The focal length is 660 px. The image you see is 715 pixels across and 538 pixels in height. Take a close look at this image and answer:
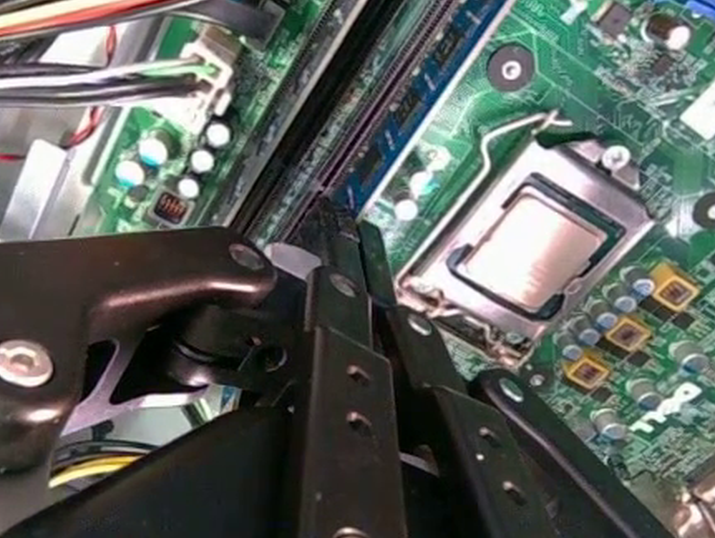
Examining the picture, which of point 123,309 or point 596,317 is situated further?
point 596,317

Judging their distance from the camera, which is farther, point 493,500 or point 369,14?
point 369,14

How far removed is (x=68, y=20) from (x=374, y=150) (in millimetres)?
89

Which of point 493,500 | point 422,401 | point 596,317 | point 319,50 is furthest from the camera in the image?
point 596,317

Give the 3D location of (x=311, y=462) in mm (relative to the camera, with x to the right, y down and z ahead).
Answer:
(-5, 22, 74)

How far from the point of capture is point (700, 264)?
208 millimetres

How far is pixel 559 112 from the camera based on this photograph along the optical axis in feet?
0.595

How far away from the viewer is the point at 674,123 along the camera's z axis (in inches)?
7.26

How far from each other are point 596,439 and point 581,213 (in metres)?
0.097

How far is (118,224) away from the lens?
194 millimetres

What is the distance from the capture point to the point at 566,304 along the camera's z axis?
20.7 centimetres

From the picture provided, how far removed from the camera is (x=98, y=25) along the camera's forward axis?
118 millimetres

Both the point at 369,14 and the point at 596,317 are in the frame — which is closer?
the point at 369,14

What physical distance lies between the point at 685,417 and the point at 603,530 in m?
0.158

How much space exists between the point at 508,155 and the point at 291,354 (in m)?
0.103

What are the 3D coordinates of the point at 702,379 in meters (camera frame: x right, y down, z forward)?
(0.116, 0.037, 0.232)

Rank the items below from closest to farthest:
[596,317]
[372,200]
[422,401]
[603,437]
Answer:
[422,401] < [372,200] < [596,317] < [603,437]

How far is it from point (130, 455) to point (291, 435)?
0.139 m

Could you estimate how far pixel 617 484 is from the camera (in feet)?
0.370

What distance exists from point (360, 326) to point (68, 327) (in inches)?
2.02

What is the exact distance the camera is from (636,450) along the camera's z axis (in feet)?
0.818

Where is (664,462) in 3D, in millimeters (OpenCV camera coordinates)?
(113, 72, 253)

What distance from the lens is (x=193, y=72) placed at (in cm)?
14.6
